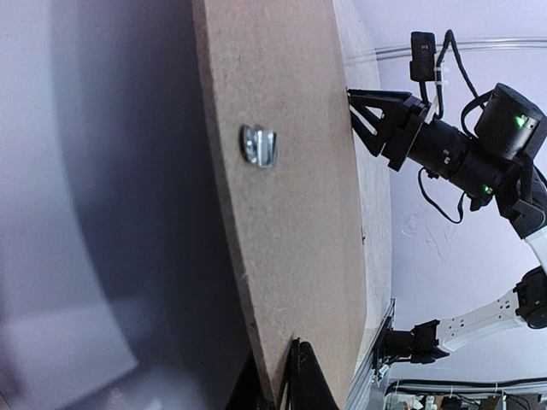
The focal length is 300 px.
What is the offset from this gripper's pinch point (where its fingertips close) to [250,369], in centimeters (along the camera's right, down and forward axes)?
(-0.8, -0.6, -2.0)

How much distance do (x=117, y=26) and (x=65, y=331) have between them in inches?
4.39

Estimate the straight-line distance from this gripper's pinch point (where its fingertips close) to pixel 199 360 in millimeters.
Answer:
52

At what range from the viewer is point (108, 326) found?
0.09 m

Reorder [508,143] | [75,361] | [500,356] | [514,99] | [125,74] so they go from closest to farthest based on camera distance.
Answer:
[75,361] < [125,74] < [514,99] < [508,143] < [500,356]

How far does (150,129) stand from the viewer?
110 millimetres

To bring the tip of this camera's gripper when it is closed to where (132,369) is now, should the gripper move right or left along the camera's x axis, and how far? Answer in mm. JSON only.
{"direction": "left", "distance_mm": 55}

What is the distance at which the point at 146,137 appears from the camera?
0.11m

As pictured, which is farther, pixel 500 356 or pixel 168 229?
pixel 500 356

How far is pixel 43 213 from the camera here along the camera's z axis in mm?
72

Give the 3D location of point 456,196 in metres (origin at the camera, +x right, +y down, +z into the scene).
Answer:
(0.504, -0.024, 0.731)

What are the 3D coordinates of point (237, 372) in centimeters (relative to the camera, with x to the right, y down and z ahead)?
(-2.0, 9.2, 14.7)

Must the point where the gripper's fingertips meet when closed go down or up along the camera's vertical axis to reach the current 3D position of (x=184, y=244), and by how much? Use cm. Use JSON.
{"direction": "up", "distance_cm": 3.4}

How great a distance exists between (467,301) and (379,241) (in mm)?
415

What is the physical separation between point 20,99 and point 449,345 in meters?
0.69

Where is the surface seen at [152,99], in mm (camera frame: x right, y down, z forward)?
(-49, -43, 110)

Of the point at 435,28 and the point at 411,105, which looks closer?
the point at 411,105

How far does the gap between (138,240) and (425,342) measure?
634 millimetres

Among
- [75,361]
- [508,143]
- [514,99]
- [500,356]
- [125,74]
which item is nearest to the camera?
[75,361]

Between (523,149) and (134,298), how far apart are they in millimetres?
348

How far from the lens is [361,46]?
0.55 m

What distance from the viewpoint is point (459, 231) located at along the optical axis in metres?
0.72

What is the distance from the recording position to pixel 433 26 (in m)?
0.64

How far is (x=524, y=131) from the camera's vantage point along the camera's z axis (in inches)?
8.48

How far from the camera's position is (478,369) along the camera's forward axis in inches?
26.03

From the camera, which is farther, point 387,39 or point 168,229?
point 387,39

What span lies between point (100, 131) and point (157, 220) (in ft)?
0.14
